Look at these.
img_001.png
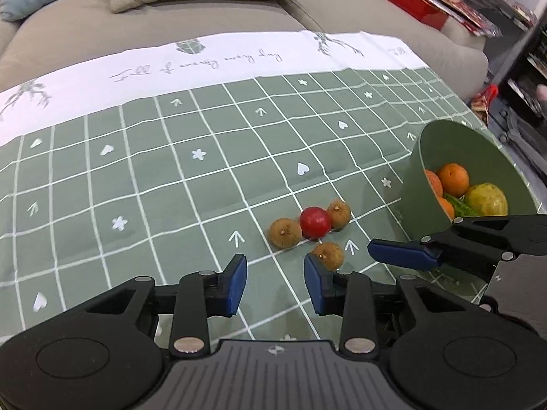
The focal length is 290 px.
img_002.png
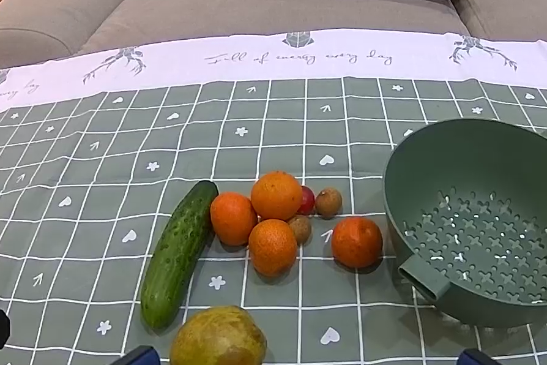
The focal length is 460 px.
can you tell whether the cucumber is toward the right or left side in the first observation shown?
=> right
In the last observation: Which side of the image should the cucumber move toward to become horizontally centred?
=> right
